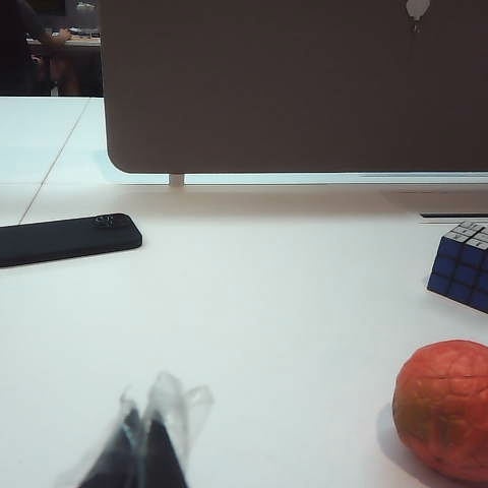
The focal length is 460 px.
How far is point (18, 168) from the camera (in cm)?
75.8
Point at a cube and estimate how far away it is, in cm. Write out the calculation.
Position in the image: (469, 264)
Opposite edges: (459, 302), (483, 225)
Apparent span = √((483 − 459)² + (302 − 225)²) = 81 px
Physical span ≈ 7.9 cm
Distance from the camera = focal length × physical span / apparent span = 460 × 7.9 / 81 = 44.9 cm
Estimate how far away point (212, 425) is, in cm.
29.9
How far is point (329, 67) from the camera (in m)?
0.631
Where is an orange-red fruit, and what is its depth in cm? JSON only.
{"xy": [452, 410], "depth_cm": 23.9}
